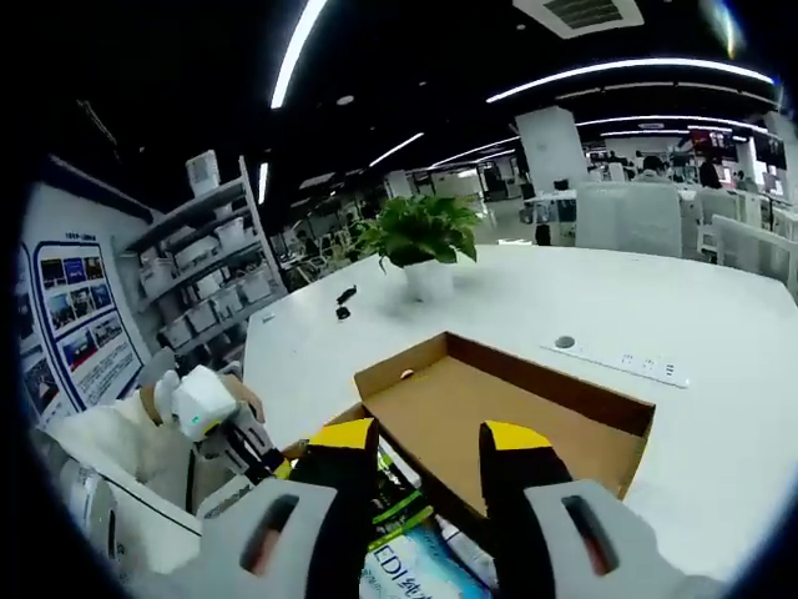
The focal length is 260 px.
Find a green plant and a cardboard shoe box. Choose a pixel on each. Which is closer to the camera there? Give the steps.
Green plant: at (417, 230), depth ≈ 69.1 cm
Cardboard shoe box: at (430, 396), depth ≈ 31.1 cm
Compare the depths: 31.1 < 69.1
Closer to the camera: cardboard shoe box
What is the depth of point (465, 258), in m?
1.168
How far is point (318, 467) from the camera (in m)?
0.070
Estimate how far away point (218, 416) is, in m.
0.194
